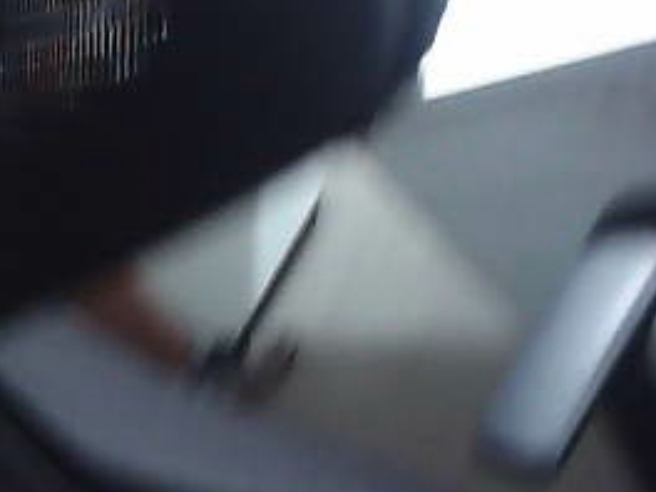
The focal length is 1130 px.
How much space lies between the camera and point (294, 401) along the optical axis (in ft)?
7.027

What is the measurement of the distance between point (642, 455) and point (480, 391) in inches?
40.35

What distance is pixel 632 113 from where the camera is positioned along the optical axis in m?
1.041

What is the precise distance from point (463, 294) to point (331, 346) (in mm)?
318

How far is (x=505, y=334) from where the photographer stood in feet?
6.025

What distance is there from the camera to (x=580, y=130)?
3.594 feet

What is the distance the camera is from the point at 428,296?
2.068 metres

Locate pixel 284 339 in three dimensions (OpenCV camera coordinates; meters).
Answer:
(-0.090, 0.192, 2.321)

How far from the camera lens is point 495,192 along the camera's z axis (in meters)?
1.258

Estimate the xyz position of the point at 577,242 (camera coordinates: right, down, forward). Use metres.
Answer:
(0.274, -0.003, 1.260)

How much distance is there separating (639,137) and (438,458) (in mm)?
819

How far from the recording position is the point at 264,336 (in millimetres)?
2386

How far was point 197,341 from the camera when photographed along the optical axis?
95.79 inches

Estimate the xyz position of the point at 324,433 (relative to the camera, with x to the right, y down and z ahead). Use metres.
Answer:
(-0.006, 0.335, 1.999)

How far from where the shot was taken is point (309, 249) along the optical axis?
251.4 cm
